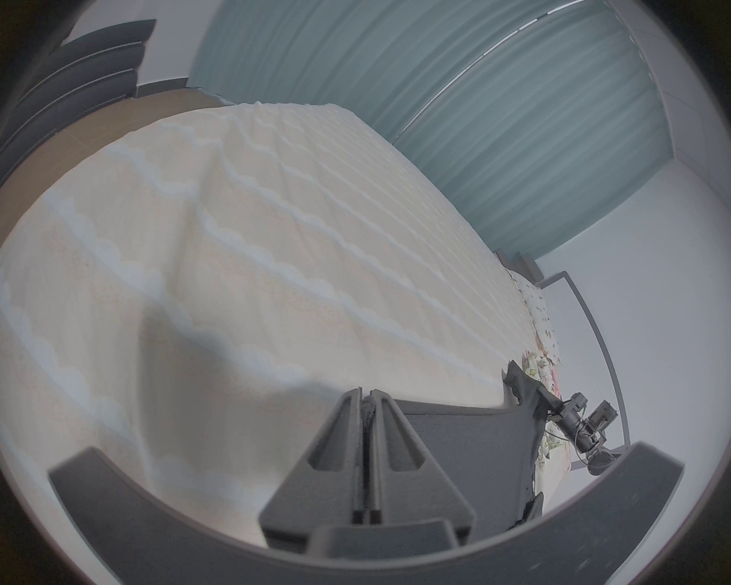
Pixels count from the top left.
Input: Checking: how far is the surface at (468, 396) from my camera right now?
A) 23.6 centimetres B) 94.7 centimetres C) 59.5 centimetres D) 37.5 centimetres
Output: A
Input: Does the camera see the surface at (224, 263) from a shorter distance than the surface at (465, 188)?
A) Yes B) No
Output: A
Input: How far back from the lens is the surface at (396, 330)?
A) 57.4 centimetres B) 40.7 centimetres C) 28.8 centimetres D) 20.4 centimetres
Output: D
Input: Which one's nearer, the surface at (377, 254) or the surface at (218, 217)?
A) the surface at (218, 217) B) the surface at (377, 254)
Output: A
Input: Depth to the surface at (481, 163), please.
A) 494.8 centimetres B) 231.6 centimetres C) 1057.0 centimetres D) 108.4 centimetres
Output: D
